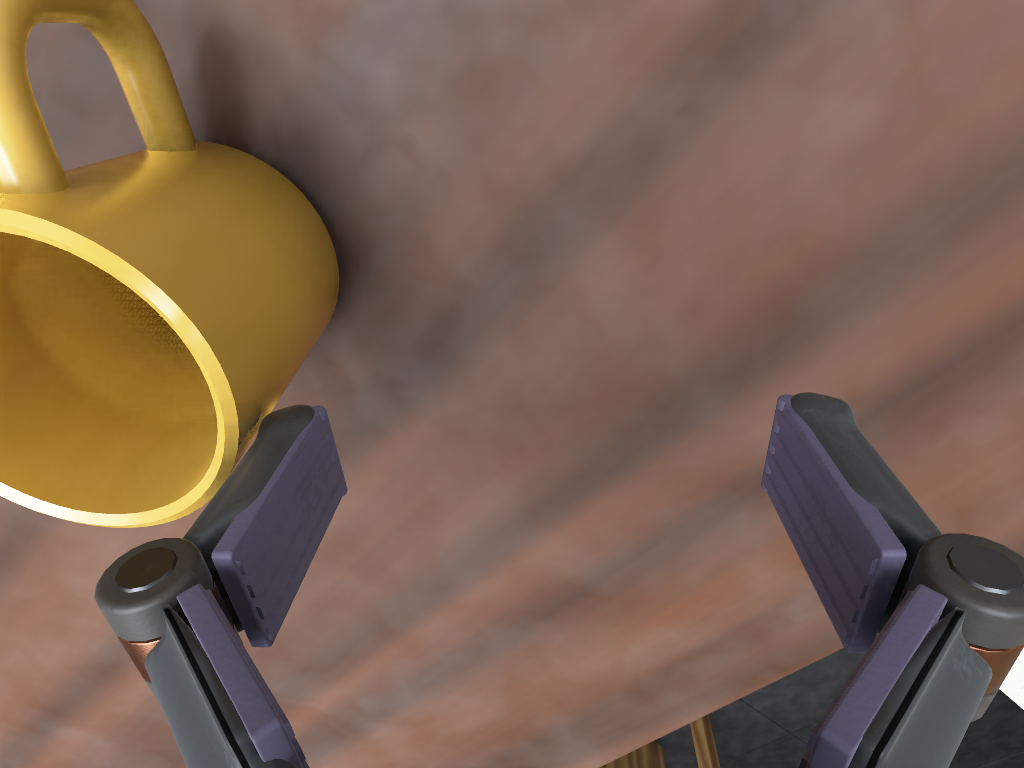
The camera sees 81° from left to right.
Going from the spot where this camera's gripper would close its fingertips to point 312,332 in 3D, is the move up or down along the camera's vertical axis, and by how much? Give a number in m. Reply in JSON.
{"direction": "up", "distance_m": 0.027}

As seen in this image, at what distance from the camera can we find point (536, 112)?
152 millimetres

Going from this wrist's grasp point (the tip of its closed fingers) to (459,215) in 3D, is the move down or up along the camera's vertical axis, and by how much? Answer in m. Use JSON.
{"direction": "up", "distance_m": 0.060}

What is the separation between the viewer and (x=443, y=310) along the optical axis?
182mm

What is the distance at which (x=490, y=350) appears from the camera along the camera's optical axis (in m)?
0.188

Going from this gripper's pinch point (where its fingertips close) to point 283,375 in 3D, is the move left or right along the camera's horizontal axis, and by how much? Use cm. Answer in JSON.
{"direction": "left", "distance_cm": 6.0}

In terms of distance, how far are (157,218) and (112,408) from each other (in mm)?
66

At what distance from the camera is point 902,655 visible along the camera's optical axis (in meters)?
0.074

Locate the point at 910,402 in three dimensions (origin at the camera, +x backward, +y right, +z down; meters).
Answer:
(-0.190, 0.126, 0.006)

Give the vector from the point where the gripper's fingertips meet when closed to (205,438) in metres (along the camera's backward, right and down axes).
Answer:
(-0.013, -0.084, 0.000)

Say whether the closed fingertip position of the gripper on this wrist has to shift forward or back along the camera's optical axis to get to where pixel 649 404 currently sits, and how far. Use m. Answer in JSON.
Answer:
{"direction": "forward", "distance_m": 0.060}

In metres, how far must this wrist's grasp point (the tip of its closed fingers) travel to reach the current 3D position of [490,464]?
0.080

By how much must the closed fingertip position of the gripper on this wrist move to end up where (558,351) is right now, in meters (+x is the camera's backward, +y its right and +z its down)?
(-0.052, 0.007, -0.023)

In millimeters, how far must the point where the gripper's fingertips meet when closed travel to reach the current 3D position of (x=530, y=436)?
70

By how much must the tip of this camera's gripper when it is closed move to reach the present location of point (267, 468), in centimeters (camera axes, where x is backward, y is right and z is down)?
(2.2, -5.4, 0.3)

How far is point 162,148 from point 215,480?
8.1cm

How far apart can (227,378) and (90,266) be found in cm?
8.5

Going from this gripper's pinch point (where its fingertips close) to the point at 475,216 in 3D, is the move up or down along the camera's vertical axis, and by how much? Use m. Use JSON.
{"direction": "up", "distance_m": 0.060}

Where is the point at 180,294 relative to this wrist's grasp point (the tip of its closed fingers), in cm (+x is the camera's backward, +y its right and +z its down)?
(3.2, -6.5, -2.9)

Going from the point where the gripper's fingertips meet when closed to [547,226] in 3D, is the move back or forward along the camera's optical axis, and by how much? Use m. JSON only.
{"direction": "forward", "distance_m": 0.032}
